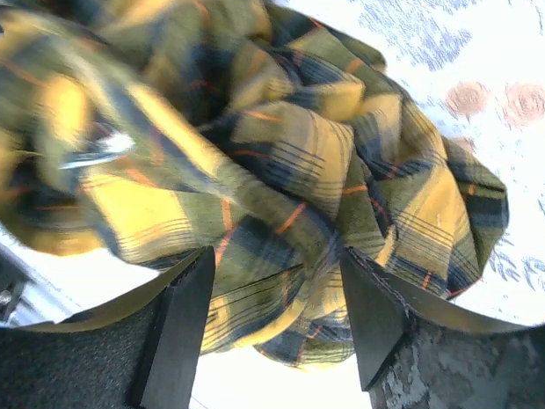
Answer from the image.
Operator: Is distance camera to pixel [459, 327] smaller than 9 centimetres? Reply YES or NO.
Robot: YES
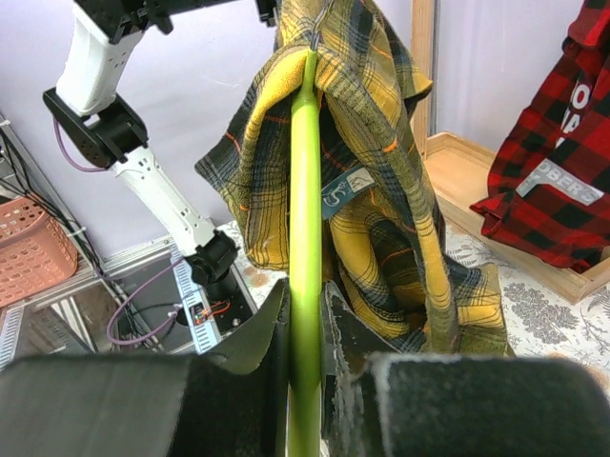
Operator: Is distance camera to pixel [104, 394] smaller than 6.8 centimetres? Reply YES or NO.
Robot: YES
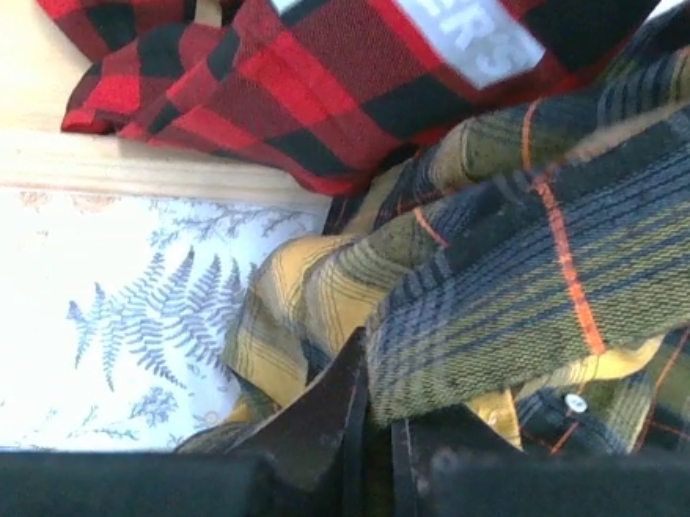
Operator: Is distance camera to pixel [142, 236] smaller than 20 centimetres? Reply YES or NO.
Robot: NO
